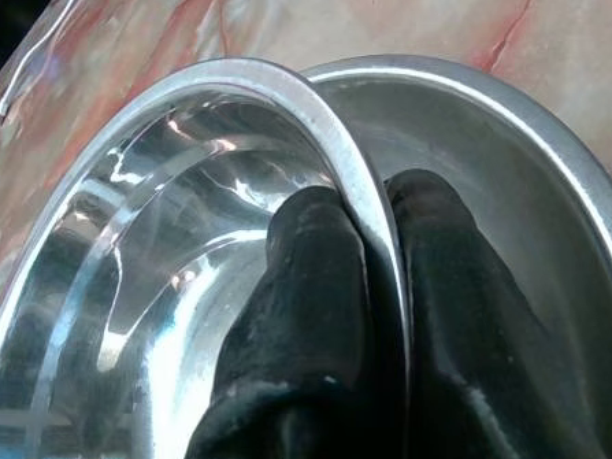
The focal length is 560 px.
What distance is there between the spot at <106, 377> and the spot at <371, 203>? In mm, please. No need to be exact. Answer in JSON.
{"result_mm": 131}
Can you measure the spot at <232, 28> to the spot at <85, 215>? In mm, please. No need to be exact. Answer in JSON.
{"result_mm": 173}
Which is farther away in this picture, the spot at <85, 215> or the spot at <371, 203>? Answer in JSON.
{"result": "spot at <85, 215>"}
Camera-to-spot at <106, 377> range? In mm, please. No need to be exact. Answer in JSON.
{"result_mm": 175}
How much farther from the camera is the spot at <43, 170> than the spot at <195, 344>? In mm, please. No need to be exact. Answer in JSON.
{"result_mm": 243}
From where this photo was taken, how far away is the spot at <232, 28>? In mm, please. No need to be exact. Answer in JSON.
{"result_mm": 305}
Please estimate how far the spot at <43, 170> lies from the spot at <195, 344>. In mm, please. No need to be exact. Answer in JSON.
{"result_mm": 298}
